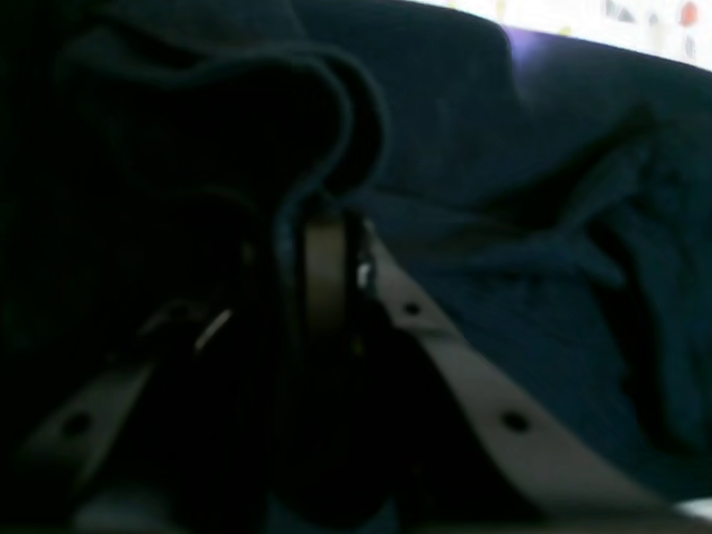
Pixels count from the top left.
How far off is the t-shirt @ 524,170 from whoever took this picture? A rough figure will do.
0.17 m.
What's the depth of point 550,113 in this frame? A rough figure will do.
0.17 m.
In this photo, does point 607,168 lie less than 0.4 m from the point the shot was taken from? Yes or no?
Yes.
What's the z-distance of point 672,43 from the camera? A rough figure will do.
0.24 m.
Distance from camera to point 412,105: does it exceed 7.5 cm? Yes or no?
Yes.
